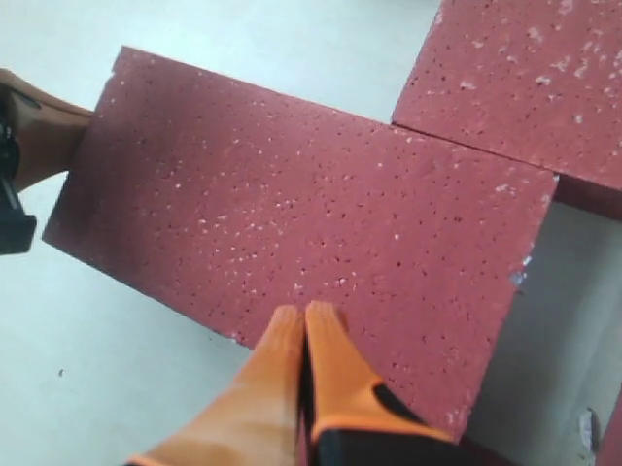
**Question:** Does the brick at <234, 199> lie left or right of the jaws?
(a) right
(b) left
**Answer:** b

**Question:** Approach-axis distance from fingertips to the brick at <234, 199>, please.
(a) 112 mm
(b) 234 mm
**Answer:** a

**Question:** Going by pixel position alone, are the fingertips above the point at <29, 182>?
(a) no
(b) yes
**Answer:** a

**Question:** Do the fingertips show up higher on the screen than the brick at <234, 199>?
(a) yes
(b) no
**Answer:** b

